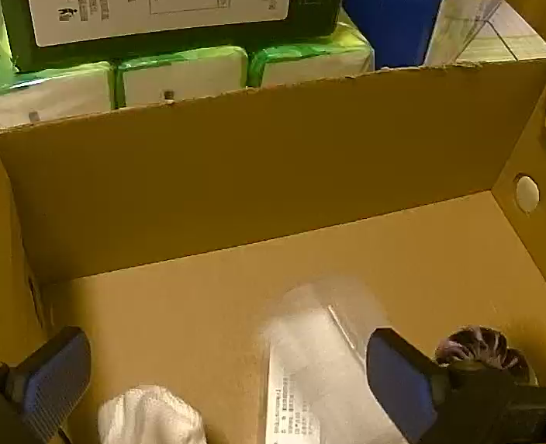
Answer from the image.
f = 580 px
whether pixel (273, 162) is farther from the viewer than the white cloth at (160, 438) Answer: Yep.
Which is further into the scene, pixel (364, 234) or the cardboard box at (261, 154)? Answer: Pixel (364, 234).
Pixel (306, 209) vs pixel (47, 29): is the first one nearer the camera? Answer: Nope.
